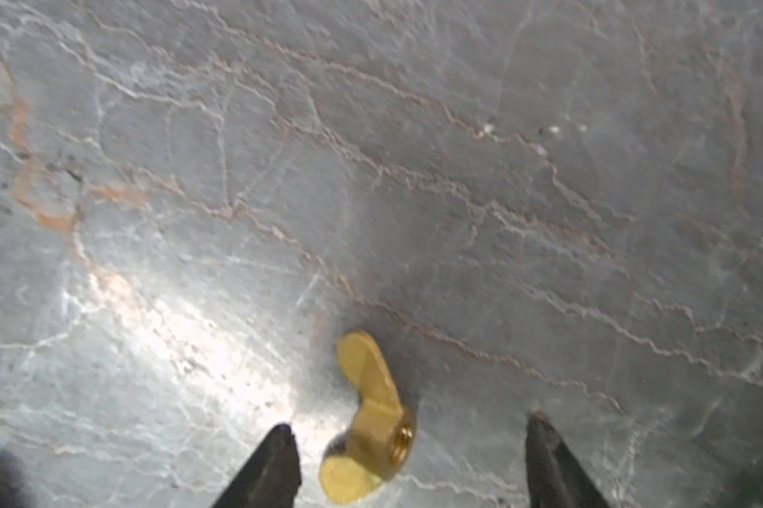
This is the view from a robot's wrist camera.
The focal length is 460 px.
What depth does the camera see the brass wing nut at in mm? Number only.
107

Which way is the brass wing nut from the fingertips, left or right, and how far in mm? Number only. Positive means left.
12

